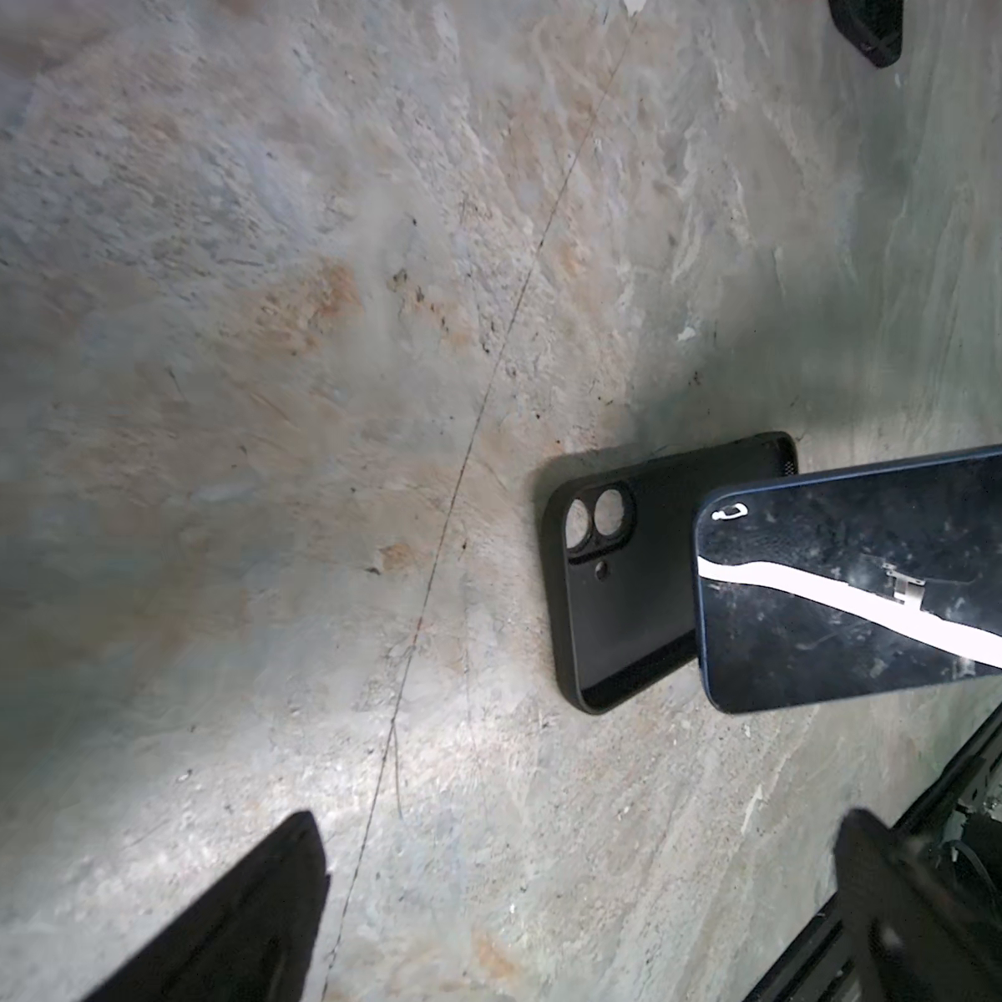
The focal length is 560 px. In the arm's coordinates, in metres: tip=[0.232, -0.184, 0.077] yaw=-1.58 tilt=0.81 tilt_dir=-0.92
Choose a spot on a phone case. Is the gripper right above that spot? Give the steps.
Phone case: at (619, 589)
Spot straight below the gripper: (395, 720)
Error right in the picture ≈ 0.082 m
Error up in the picture ≈ 0.026 m
Picture right, in the arm's axes = (cos(yaw), sin(yaw)) = (cos(-1.58), sin(-1.58)) = (-0.009, -1.000)
Picture up, in the arm's axes = (-sin(yaw), cos(yaw)) = (1.000, -0.009)
Move = error right * picture right + error up * picture up = 0.082 * (-0.009, -1.000) + 0.026 * (1.000, -0.009) = (0.025, -0.082) m
Goal = tip + move = (0.232, -0.184) + (0.025, -0.082) = (0.257, -0.266) m
Length of the move = sqrt(0.025^2 + (-0.082)^2) = 0.086 m
Lined up (within 0.02 m)? 0.086 >= 0.02, so no
